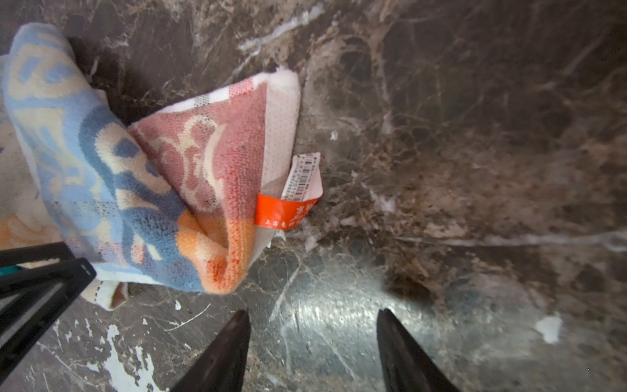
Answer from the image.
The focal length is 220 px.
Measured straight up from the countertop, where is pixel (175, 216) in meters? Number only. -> 0.02
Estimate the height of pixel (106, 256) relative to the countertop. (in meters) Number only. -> 0.03
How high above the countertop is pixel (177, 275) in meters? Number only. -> 0.03
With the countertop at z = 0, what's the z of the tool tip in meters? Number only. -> 0.03
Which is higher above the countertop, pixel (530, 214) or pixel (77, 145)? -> pixel (77, 145)
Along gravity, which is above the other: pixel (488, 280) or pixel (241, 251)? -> pixel (241, 251)
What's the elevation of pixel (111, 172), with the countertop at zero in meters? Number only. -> 0.03
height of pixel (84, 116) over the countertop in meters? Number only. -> 0.03
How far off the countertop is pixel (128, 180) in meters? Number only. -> 0.03
